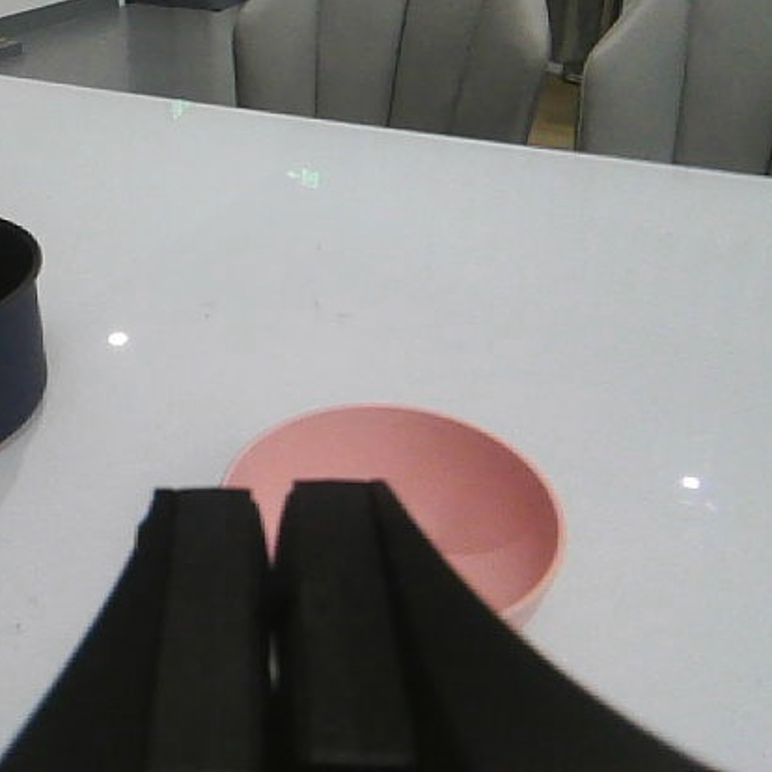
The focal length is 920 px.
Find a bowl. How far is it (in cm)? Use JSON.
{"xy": [482, 502], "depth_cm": 40.0}
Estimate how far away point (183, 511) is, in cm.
10.3
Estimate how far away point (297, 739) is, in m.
0.077
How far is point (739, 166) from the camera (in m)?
1.219
